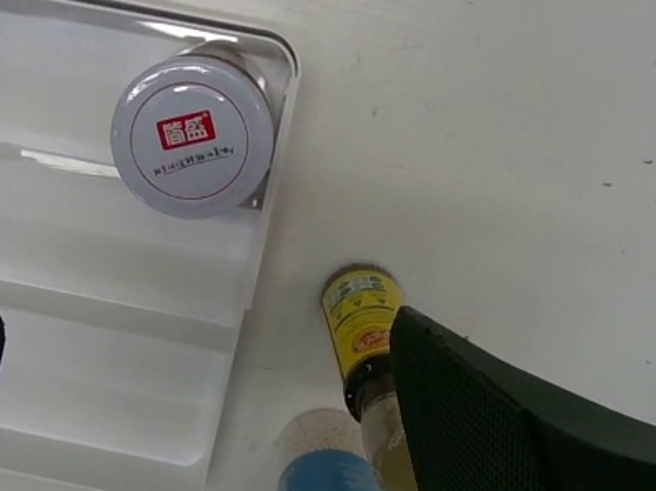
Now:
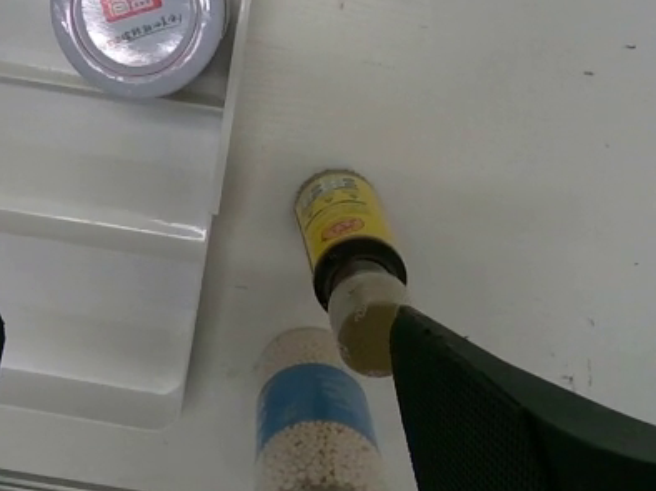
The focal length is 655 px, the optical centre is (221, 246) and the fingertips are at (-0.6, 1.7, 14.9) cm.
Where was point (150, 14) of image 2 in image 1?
[204, 144]
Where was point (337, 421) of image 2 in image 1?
out of view
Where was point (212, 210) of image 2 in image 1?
[245, 305]
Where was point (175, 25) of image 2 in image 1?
[227, 156]
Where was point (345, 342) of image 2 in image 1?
[379, 467]
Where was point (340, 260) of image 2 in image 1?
[372, 375]
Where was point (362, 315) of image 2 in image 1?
[396, 443]
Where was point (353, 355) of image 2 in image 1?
[386, 479]
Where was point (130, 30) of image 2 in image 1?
[184, 158]
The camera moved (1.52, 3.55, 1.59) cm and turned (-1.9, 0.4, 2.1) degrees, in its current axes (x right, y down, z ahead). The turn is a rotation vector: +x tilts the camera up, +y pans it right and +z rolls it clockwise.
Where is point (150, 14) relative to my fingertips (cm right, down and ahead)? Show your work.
In image 1: (204, 144)
Lens distortion: small
With the camera's turn undone = (204, 144) rotated by (1.9, -0.4, -2.1) degrees = (195, 122)
Shift in y = 122 - 14 = 108 px
Pixels from centre = 122 - 246 = -124 px
Depth = (focal length * move down - pixels from centre * move ahead) / shift = (655 * 3.55 - (-124) * 1.59) / 108 = (2325.25 - (-197.16)) / 108 = 2522.41 / 108 = 23.4 cm
Right of the camera = (x - centre x) * depth / focal length = (150 - 221) * 23.4 / 655 = -2.5 cm
Down from the camera = (y - centre y) * depth / focal length = (14 - 246) * 23.4 / 655 = -8.3 cm
Offset = (right, down, depth) - fingertips = (-2.5, -8.3, 23.4) - (-0.6, 1.7, 14.9) = (-1.9, -10.0, 8.5) cm
Between the fingers? no
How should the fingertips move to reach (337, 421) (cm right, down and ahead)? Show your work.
In image 1: out of view, so can't triangulate
Depth: about 29.4 cm
Right of the camera = (x - centre x) * depth / focal length = (337 - 221) * 29.4 / 655 = 5.2 cm
Down from the camera = (y - centre y) * depth / focal length = (421 - 246) * 29.4 / 655 = 7.9 cm
Offset = (right, down, depth) - fingertips = (5.2, 7.9, 29.4) - (-0.6, 1.7, 14.9) = (5.8, 6.2, 14.5) cm
Between the fingers? no
